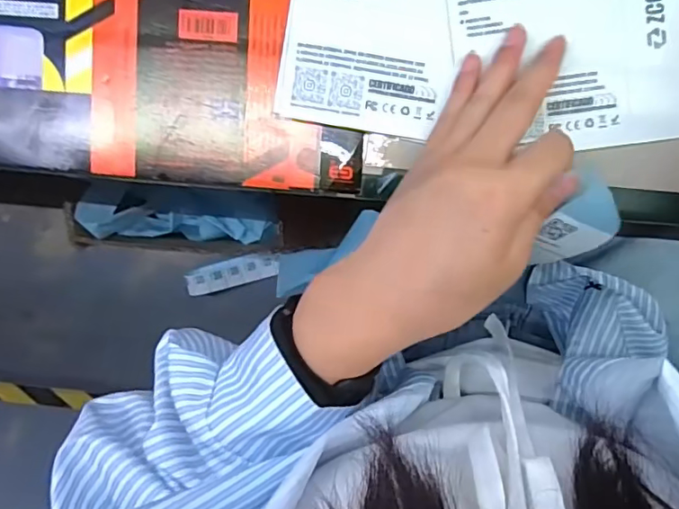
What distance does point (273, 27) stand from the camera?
0.277m

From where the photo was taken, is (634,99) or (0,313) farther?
(0,313)

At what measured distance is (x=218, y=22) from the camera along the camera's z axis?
28.5cm

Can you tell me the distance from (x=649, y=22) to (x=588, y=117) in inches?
2.01

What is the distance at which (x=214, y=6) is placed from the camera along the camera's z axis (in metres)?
0.284

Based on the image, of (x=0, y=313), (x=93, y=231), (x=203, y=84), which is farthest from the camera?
(x=0, y=313)

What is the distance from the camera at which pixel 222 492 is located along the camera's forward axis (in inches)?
8.68

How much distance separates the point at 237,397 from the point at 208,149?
0.128m

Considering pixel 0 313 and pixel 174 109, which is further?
pixel 0 313

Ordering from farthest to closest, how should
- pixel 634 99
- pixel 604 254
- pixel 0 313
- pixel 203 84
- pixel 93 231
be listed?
pixel 0 313, pixel 93 231, pixel 604 254, pixel 203 84, pixel 634 99

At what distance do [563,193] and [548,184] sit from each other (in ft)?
0.043

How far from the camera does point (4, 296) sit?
127.4 centimetres

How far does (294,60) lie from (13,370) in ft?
4.138

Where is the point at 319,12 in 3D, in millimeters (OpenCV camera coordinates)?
(-7, -117, 262)

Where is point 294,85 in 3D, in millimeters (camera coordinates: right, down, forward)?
(-20, -82, 268)

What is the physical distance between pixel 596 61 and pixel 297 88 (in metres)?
0.145

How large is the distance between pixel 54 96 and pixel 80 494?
7.96 inches

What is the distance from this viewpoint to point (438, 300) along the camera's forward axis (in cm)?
20.8

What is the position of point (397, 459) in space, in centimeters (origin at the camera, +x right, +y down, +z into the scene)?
(2.1, 7.0, 18.0)

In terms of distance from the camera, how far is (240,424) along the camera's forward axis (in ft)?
0.793

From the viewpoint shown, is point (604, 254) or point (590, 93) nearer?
point (590, 93)

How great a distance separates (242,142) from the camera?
0.942ft

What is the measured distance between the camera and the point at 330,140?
0.907 ft
